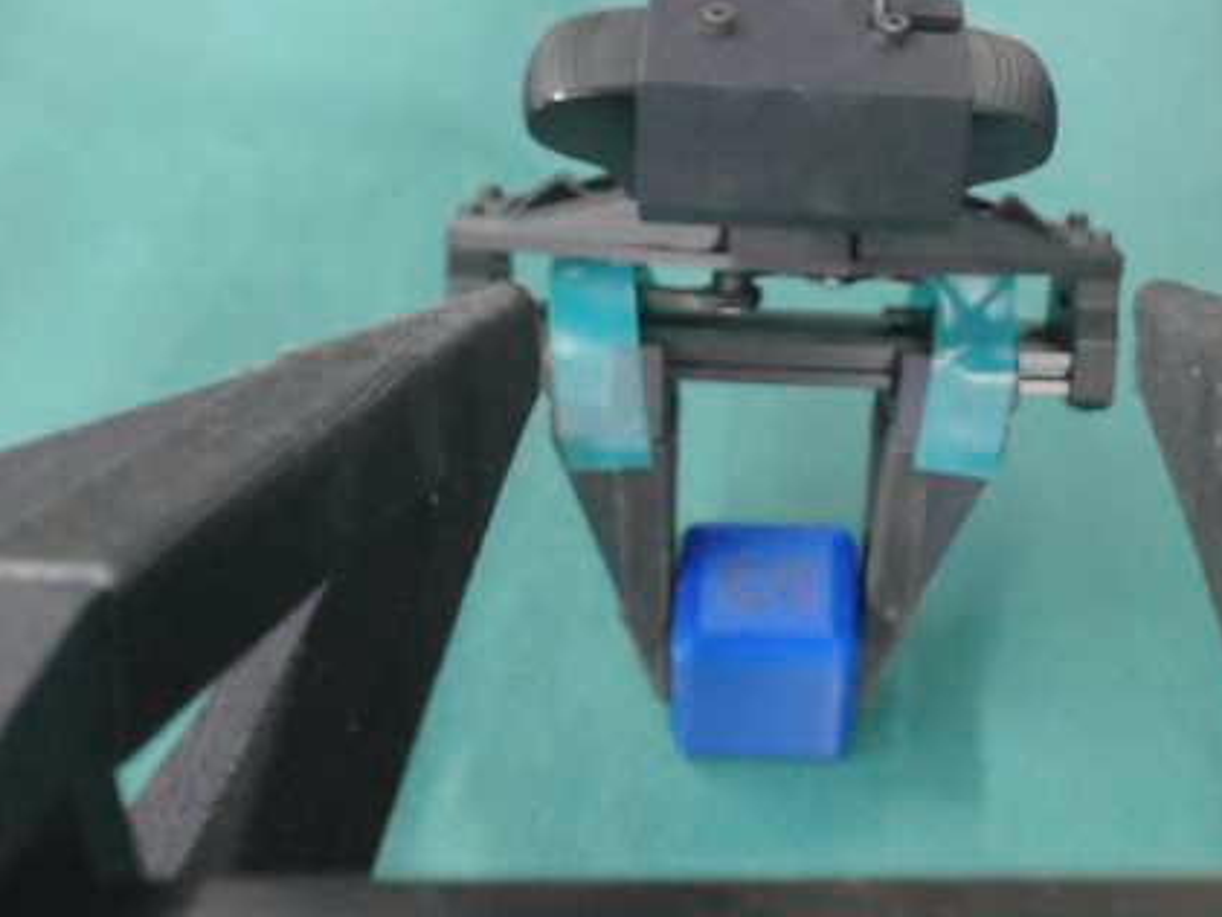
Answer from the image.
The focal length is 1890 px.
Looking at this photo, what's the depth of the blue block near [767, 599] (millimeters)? 394 mm.
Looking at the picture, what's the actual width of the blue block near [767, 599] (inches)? 1.5 in.
